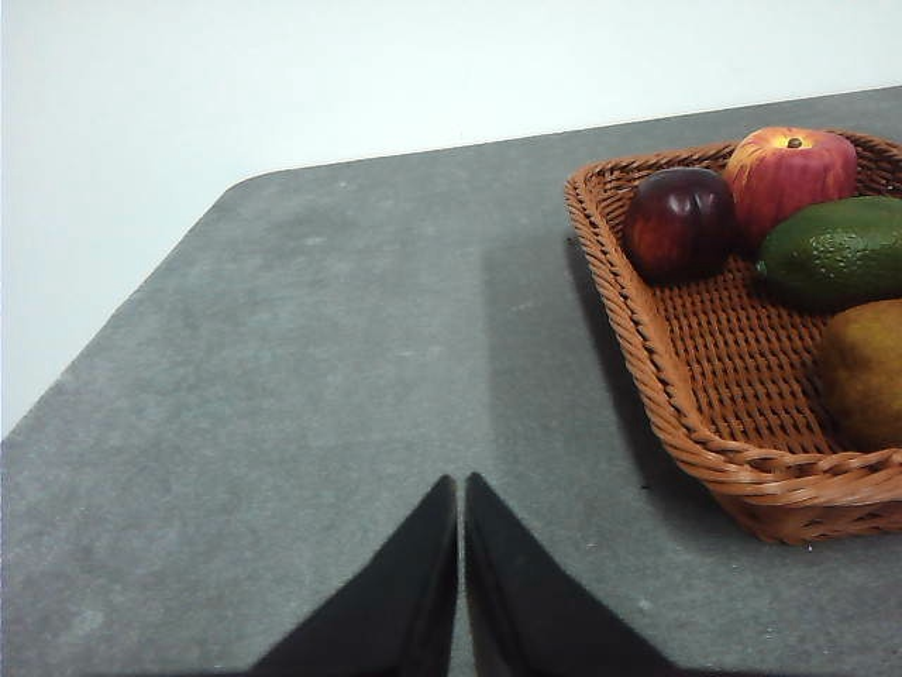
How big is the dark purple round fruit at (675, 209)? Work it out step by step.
Actual size ≈ 6.3 cm
Opposite edges: (669, 169), (688, 279)
Size in the image = √((688 - 669)² + (279 - 169)²) = 112 px
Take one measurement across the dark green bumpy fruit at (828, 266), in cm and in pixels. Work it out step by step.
Actual size ≈ 5.5 cm
Opposite edges: (828, 202), (828, 312)
Size in the image = 312 - 202 = 110 px
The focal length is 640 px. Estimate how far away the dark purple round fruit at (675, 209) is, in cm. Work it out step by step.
Distance = focal length · actual size / size in the image = 640 · 6.3 / 112 = 36.0 cm
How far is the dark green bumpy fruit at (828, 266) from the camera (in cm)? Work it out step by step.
Distance = focal length · actual size / size in the image = 640 · 5.5 / 110 = 32.0 cm
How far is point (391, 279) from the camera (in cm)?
45.9
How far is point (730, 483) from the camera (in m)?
0.19
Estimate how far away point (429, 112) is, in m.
0.69
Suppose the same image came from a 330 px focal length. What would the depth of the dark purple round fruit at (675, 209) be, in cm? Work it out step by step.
Distance = focal length · actual size / size in the image = 330 · 6.3 / 112 = 18.6 cm
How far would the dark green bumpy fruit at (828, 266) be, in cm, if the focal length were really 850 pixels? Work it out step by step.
Distance = focal length · actual size / size in the image = 850 · 5.5 / 110 = 42.5 cm
